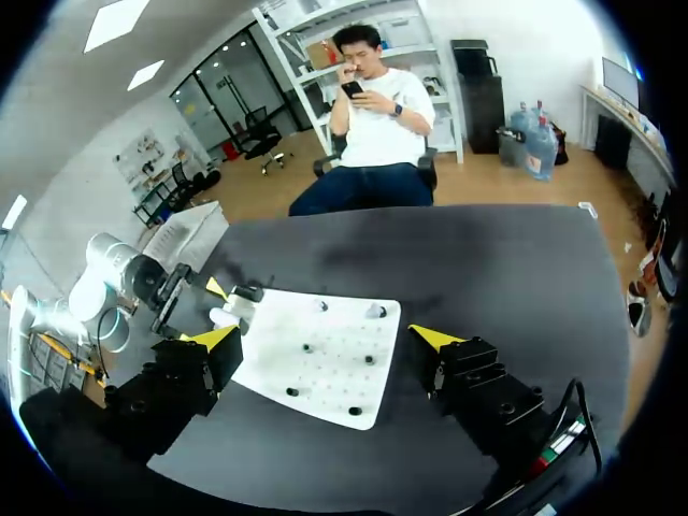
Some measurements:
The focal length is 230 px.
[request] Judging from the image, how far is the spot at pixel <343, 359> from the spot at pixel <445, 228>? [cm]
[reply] That's roughly 24.3 centimeters.
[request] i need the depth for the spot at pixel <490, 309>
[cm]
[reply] Looks like 21.7 centimeters.
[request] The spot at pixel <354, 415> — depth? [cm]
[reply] Close to 19.3 centimeters.
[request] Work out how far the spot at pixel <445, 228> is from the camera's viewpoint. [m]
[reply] Roughly 0.322 meters from the viewpoint.
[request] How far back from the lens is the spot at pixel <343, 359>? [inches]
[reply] About 9.7 inches from the camera.
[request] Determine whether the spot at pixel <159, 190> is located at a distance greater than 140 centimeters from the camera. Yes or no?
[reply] yes
